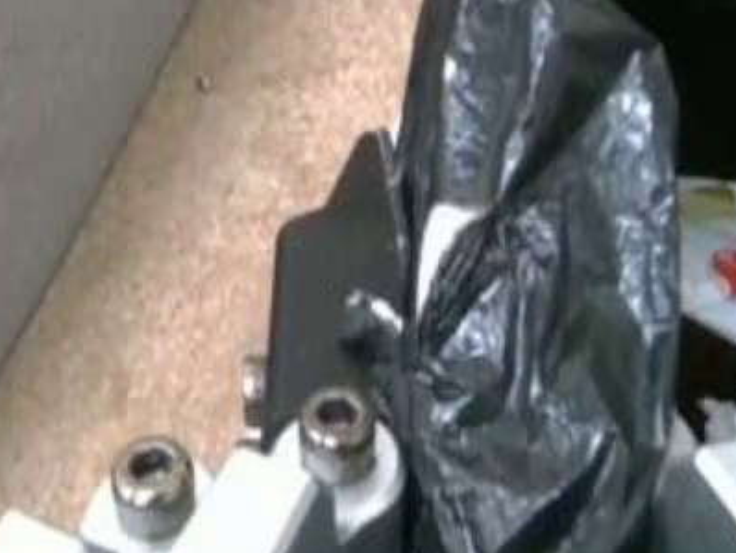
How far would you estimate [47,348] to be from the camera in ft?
1.633

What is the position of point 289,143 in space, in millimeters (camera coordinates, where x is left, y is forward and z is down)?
(52, 561, -64)

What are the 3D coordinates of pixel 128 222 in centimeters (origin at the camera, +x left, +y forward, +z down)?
(14.9, 53.9, -2.5)

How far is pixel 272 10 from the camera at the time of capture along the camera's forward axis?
626mm

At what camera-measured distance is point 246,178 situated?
54.8cm

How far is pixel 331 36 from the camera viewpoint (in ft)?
1.993

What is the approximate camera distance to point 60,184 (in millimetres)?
505

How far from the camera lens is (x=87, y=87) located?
1.675ft

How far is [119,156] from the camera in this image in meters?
0.566

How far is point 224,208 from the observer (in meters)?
0.538

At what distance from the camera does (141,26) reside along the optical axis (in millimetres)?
557

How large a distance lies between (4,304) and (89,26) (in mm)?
128

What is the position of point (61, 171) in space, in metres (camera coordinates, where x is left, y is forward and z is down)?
(0.180, 0.505, -0.047)
